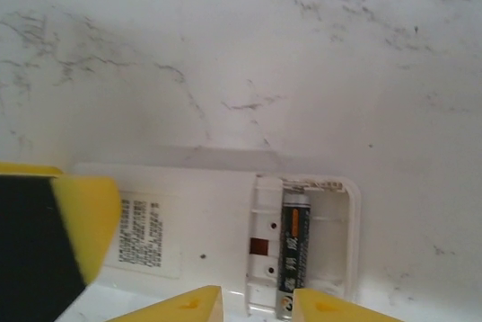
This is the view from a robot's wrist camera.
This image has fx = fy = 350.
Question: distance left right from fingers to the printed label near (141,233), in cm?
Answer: 4.7 centimeters to the left or so.

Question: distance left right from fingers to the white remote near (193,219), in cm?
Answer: 2.5 centimeters to the left or so.

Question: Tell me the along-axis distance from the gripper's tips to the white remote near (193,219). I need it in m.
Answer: About 0.043 meters, forward only.

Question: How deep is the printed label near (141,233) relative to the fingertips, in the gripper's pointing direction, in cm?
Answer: 4.7 centimeters more.

